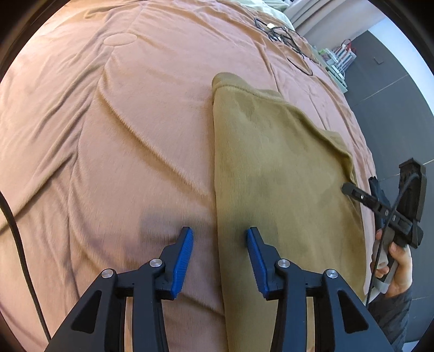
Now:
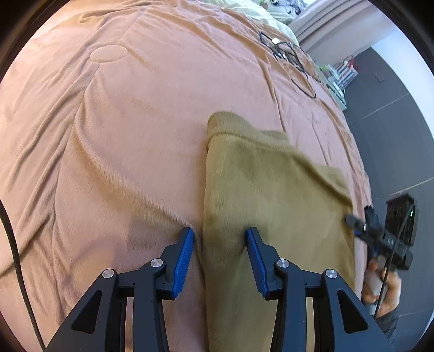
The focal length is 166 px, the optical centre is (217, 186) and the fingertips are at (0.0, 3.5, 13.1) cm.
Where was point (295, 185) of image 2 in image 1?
[294, 134]
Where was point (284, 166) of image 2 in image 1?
[282, 116]
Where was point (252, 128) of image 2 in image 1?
[249, 85]
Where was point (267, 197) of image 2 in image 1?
[270, 138]
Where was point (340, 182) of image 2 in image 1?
[338, 141]
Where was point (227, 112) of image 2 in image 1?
[227, 72]
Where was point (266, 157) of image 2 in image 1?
[263, 106]
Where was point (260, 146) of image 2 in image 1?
[257, 97]
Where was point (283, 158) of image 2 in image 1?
[280, 109]
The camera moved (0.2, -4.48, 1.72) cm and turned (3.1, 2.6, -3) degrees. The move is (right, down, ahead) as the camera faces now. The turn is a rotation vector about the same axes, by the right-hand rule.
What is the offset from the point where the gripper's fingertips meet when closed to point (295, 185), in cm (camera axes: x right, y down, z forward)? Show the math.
Same point in image 1: (294, 134)
Lens distortion: too large to triangulate
Depth by eye: about 17.4 cm
Right of the camera: about 8.9 cm
Down from the camera: about -0.2 cm
From the fingertips = (right, down, depth) - fingertips = (8.9, -0.2, 17.4) - (0.0, 3.5, 13.1) = (8.9, -3.7, 4.3) cm
Between the fingers? no
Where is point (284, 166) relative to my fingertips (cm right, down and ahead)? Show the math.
Same point in image 1: (282, 116)
Lens distortion: too large to triangulate
Depth by eye: about 16.3 cm
Right of the camera: about 7.1 cm
Down from the camera: about -2.1 cm
From the fingertips = (right, down, depth) - fingertips = (7.1, -2.1, 16.3) - (0.0, 3.5, 13.1) = (7.1, -5.6, 3.2) cm
Between the fingers? no
